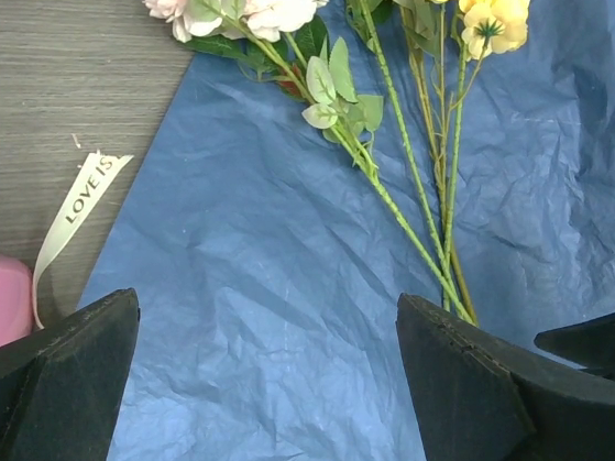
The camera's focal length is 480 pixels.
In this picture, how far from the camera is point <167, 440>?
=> The z-distance from the camera to point <167, 440> is 10.9 in.
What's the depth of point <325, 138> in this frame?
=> Relative to the camera, point <325, 138> sits at a depth of 15.2 in.
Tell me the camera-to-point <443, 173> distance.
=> Along the camera's viewing axis, point <443, 173> is 16.5 in out.
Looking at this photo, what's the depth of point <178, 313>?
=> The distance between the lens and point <178, 313> is 11.9 in.
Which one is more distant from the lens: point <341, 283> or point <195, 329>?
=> Of point <341, 283> and point <195, 329>, the one sitting further away is point <341, 283>.
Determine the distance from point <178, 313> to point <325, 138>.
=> Going straight from point <178, 313> to point <325, 138> covers 7.1 in.
